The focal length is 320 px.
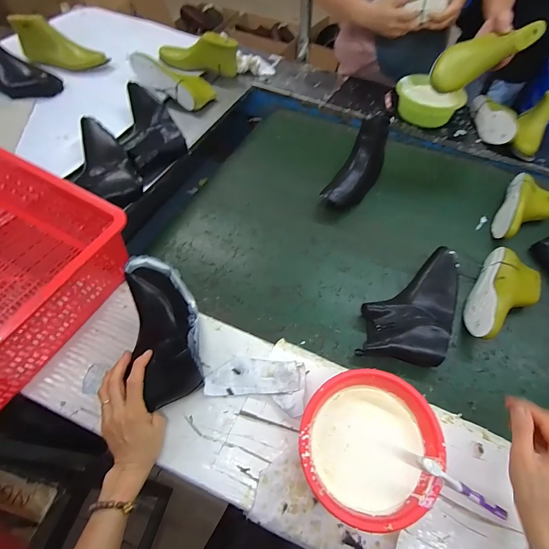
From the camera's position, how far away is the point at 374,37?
0.970m

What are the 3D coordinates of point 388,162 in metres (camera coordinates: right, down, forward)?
(0.316, -0.302, 0.856)

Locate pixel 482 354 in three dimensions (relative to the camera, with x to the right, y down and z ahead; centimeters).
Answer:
(40.1, 15.4, 56.7)

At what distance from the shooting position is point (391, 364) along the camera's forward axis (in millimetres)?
569

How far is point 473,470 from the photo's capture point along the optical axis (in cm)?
44.2

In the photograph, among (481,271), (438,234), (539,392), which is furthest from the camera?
(438,234)

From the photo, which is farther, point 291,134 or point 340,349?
point 291,134

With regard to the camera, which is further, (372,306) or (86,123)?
(86,123)

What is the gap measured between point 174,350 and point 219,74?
3.065 feet

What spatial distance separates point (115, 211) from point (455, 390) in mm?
649

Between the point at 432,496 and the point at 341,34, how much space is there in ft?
4.086

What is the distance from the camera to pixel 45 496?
1.820 ft

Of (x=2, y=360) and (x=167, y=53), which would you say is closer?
(x=2, y=360)

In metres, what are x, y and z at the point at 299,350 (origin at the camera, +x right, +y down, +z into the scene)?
(0.049, 0.139, 0.569)

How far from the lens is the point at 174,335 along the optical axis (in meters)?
0.492

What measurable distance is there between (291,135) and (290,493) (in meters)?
0.925

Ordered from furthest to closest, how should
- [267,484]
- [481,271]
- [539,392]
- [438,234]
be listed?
[438,234] > [481,271] > [539,392] > [267,484]

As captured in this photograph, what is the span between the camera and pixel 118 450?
1.512ft

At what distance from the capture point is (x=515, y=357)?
0.556 m

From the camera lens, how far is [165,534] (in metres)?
1.033

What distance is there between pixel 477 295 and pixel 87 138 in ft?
3.040

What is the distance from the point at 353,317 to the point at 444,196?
1.470 feet

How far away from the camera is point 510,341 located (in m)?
0.570
